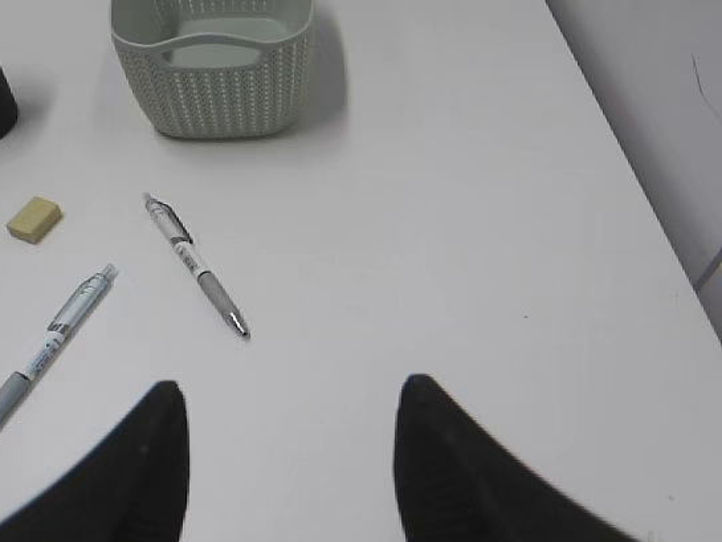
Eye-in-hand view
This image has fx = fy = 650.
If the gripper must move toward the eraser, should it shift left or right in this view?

left

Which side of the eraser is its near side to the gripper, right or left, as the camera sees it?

right

